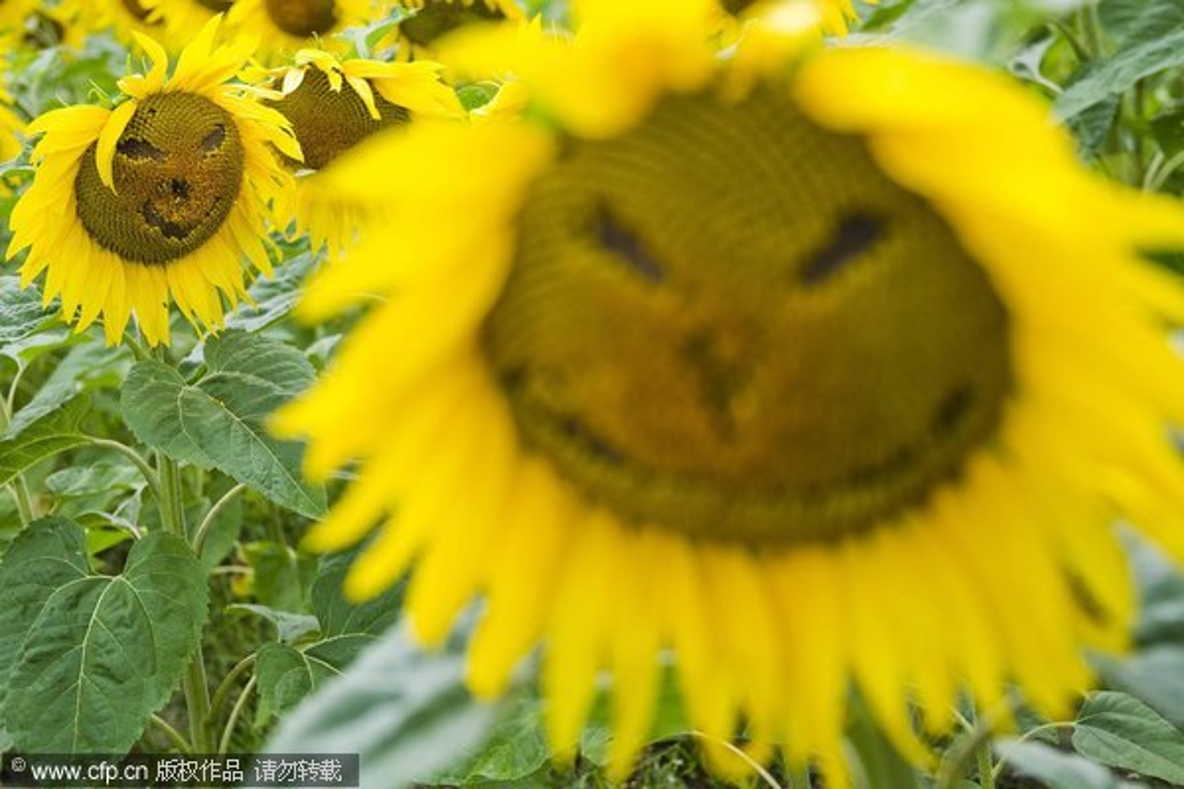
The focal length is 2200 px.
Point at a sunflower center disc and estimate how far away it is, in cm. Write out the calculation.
Pixel: (746, 328)
Opposite edges: (514, 265), (1003, 399)
Apparent span = sqrt((1003 - 514)**2 + (399 - 265)**2) = 507 px
Physical span ~ 16.0 cm
Distance from the camera = focal length * physical span / apparent span = 2200 * 16.0 / 507 = 69.4 cm
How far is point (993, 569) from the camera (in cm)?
69.4
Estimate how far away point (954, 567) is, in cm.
70.1
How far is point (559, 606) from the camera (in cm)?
70.3
